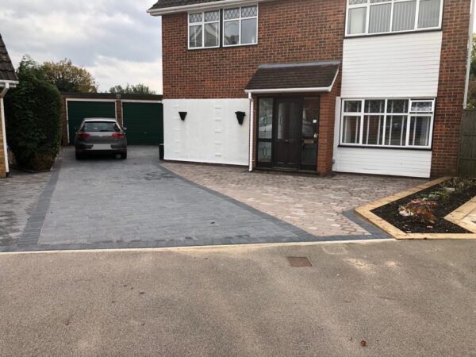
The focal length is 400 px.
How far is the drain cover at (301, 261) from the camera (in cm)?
477.7
